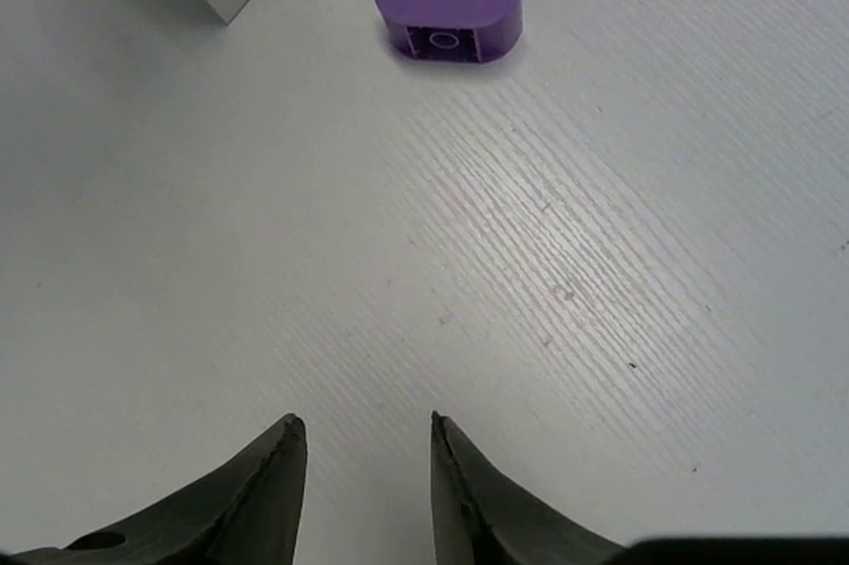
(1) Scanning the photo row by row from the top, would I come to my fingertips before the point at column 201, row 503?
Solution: yes
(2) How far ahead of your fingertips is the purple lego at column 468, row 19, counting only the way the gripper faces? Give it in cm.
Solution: 18.8 cm
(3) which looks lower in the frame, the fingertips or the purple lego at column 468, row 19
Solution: the fingertips
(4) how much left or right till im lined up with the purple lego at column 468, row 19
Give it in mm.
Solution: 36 mm right
